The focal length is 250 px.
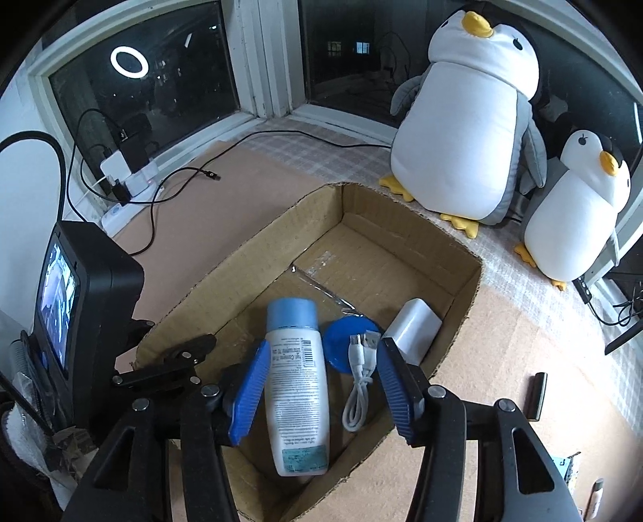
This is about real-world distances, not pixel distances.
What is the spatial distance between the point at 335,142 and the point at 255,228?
24.0 centimetres

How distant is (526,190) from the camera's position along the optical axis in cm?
21.5

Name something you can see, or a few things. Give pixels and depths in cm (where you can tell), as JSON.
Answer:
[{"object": "white power bank", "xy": [414, 329], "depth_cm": 18.2}, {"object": "cardboard box", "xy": [249, 257], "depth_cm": 20.7}, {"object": "white USB cable", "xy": [360, 386]}, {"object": "blue lid", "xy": [346, 345], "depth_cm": 19.5}, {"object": "blue cap", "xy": [292, 314], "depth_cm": 19.7}]

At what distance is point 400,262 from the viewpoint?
0.251m

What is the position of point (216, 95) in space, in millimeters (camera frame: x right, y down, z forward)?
(-234, -404, 398)

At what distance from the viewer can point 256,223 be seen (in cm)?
29.6

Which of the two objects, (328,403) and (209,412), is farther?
(328,403)

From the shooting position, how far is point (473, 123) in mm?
183

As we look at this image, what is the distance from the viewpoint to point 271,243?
0.220 meters

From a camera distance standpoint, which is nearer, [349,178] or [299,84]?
[349,178]

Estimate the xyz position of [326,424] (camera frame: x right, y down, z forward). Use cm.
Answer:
(0.3, 10.6, 15.8)

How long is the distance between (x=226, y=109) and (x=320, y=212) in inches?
17.10

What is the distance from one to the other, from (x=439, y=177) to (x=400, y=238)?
91mm

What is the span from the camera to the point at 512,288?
23.7 centimetres

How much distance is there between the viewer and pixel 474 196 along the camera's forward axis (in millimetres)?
235

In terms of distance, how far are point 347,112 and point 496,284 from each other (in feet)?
1.404

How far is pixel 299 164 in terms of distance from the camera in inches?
14.44

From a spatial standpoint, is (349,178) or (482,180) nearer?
(482,180)
